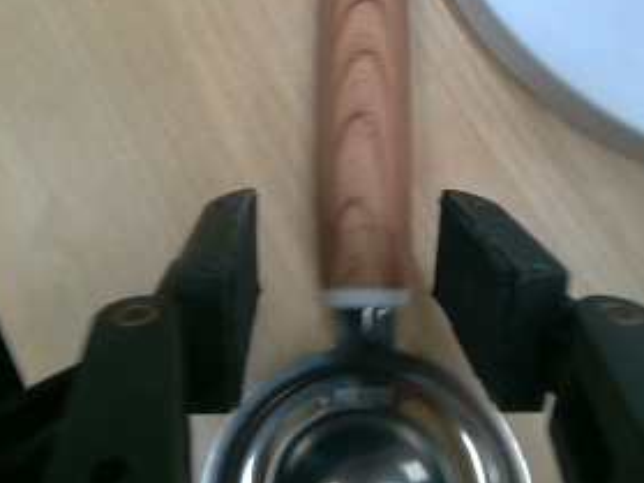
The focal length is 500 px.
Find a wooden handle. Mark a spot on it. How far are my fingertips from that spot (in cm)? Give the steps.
Where the fingertips would meet: pixel (359, 244), depth ≈ 11.2 cm
Wooden handle: pixel (363, 79), depth ≈ 12.1 cm
Ahead = object depth − fingertip depth = 12.1 − 11.2 = 0.9 cm
Right of the fingertips ≈ 0.2 cm
Down from the fingertips ≈ -3.9 cm
Straight-line distance = √(ahead² + right² + down²) = √(0.9² + 0.2² + (-3.9)²) = 4.0 cm
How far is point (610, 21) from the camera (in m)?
0.123
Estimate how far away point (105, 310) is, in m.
0.069
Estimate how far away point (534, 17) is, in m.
0.123
